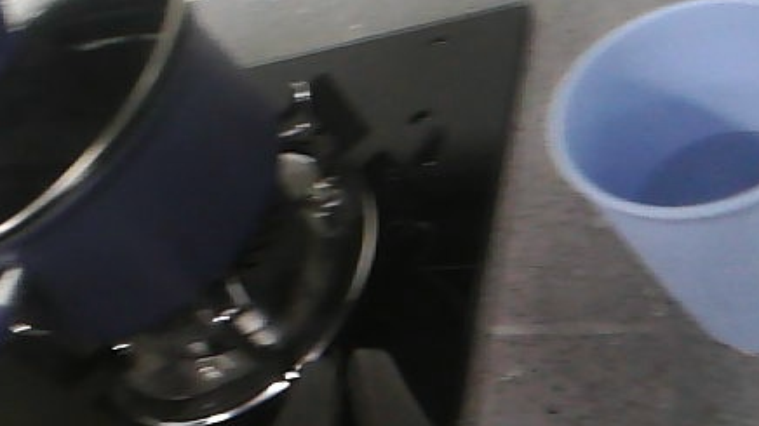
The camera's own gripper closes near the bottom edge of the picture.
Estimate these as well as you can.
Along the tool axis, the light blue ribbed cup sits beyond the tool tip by 19.3 cm.
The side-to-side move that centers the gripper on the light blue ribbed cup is 12.1 cm to the right.
